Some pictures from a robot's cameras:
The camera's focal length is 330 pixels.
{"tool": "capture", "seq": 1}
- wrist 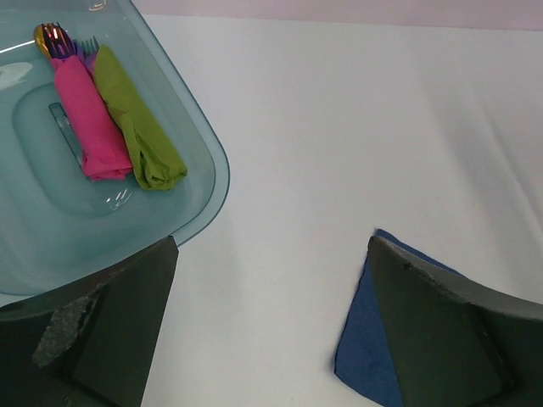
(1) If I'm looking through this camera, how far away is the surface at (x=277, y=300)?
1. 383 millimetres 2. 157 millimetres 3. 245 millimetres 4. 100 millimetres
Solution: 1.
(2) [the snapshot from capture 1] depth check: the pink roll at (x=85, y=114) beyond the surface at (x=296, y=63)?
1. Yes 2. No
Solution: 2.
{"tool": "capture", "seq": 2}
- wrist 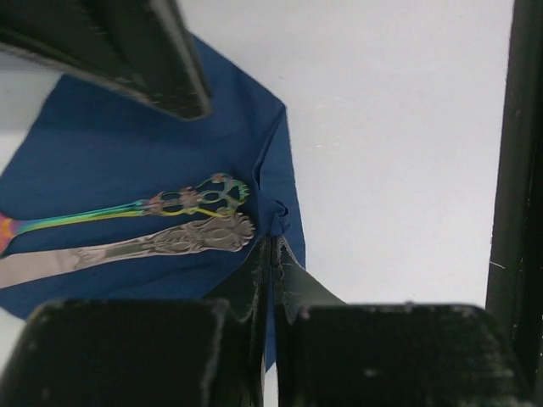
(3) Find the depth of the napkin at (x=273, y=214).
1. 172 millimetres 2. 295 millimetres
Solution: 1.
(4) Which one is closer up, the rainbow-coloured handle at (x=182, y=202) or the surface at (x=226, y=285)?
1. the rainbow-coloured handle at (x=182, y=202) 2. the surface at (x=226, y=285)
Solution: 2.
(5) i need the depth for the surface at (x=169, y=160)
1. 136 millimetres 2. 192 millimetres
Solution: 2.
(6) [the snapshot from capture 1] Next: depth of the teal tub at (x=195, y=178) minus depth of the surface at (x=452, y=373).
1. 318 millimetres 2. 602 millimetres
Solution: 1.
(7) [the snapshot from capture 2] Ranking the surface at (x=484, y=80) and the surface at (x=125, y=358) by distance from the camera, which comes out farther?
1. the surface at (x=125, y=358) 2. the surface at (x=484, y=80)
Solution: 2.
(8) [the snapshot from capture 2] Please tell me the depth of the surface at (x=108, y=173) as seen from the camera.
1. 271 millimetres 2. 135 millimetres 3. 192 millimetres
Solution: 3.
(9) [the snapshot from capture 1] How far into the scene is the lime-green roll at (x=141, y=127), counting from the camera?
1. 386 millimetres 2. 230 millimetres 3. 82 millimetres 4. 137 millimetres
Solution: 1.
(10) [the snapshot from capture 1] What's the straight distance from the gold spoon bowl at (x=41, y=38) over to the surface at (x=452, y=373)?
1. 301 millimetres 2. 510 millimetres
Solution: 2.
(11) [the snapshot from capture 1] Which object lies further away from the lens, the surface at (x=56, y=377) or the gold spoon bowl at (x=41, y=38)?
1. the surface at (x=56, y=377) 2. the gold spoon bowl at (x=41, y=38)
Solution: 2.
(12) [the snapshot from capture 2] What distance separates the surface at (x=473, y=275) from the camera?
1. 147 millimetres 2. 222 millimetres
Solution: 2.
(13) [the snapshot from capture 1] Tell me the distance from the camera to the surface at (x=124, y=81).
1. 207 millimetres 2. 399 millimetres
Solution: 2.
